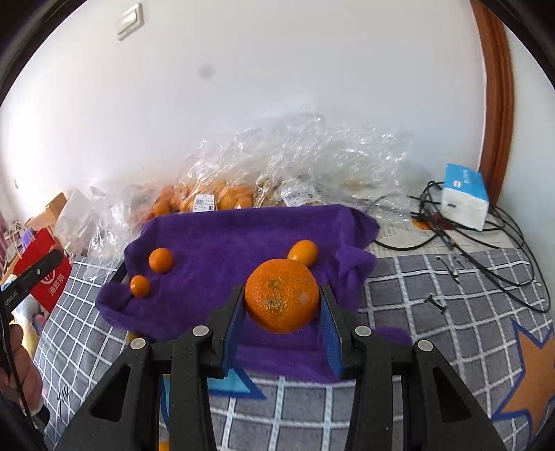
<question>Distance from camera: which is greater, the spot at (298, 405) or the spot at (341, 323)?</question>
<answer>The spot at (298, 405)</answer>
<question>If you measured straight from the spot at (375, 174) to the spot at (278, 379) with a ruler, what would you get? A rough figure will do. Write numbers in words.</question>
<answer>Thirty-three centimetres</answer>
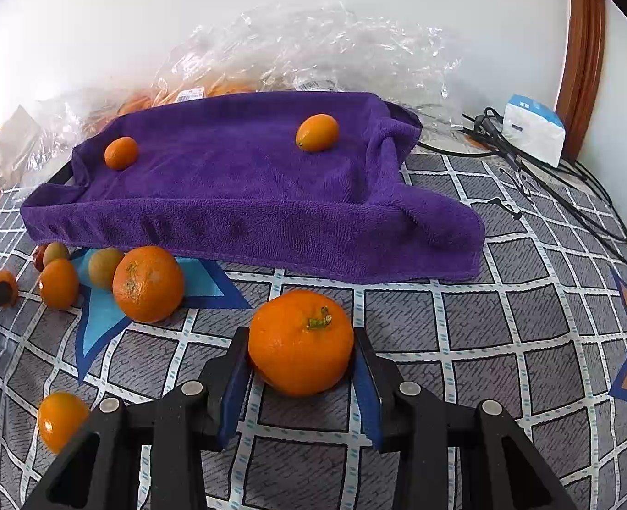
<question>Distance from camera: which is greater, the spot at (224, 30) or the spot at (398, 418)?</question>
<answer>The spot at (224, 30)</answer>
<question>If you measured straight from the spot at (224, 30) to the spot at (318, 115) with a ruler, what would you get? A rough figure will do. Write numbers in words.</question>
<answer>Twenty-four centimetres</answer>
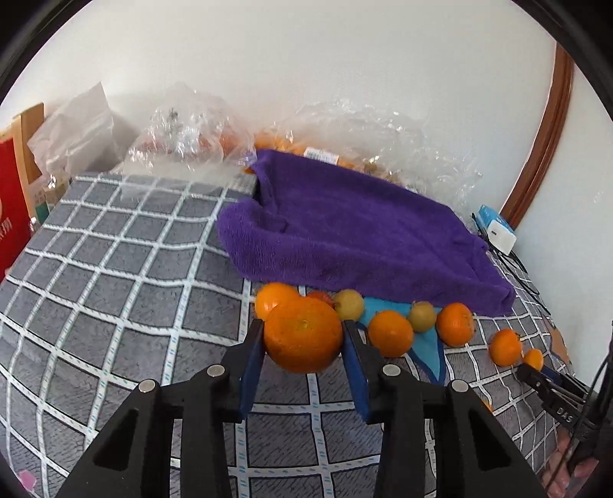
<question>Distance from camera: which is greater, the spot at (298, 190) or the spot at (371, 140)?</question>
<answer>The spot at (371, 140)</answer>
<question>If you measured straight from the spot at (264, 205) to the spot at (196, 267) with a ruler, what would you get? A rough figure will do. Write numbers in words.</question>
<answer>Ten centimetres</answer>
